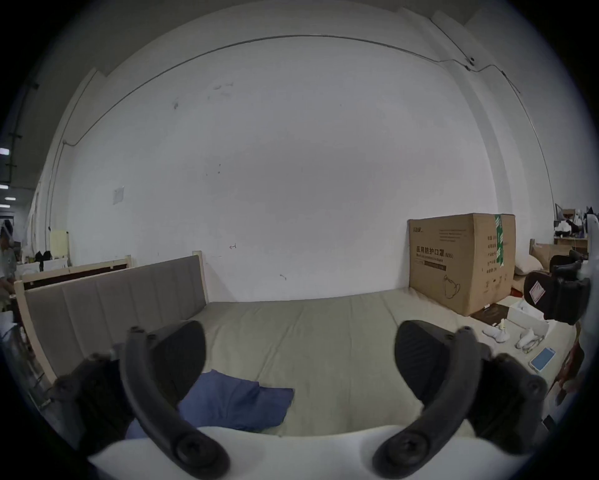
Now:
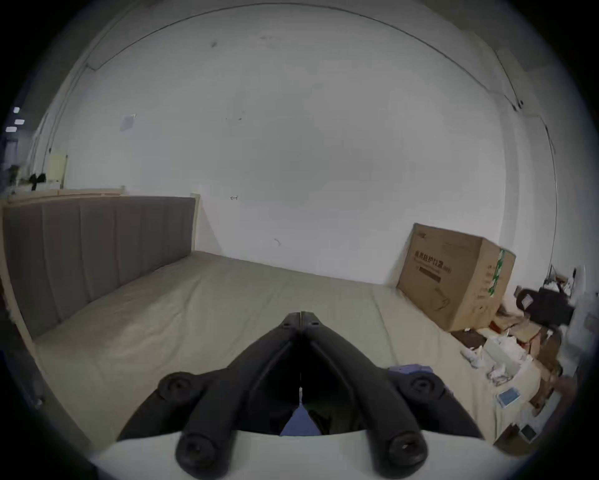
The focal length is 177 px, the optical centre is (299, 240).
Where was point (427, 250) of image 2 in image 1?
[426, 242]
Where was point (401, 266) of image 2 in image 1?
[407, 265]
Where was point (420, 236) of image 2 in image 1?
[416, 231]
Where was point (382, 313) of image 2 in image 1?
[397, 318]
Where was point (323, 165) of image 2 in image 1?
[305, 195]
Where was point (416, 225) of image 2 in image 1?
[409, 222]
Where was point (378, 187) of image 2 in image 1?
[363, 199]
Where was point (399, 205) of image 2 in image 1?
[387, 209]
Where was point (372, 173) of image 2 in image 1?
[353, 188]
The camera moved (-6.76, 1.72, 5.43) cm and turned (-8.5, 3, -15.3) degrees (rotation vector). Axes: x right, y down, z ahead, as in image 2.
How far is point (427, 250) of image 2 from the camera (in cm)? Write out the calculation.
Match in image 1: (426, 242)
Lens distortion: too large to triangulate
Depth by eye ≈ 93.3 cm
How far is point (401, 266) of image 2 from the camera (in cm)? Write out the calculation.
Match in image 1: (407, 265)
Lens distortion: too large to triangulate
Depth by eye ≈ 117.0 cm
